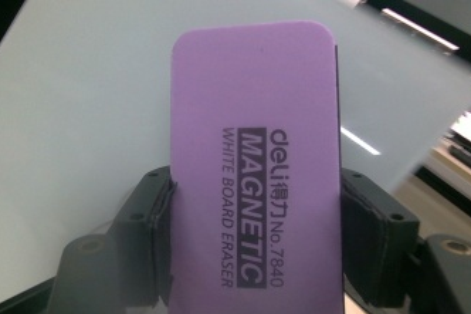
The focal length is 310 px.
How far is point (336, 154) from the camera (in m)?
0.08
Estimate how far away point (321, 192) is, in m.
0.08
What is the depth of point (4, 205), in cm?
17.3
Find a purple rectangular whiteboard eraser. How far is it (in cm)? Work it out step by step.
Position in the image: (258, 287)
Opposite edges: (175, 181), (339, 181)
Size in the image = 339 − 175 = 164 px
True size ≈ 4.6 cm
Distance from the camera = focal length × true size ÷ size in the image = 310 × 4.6 ÷ 164 = 8.7 cm
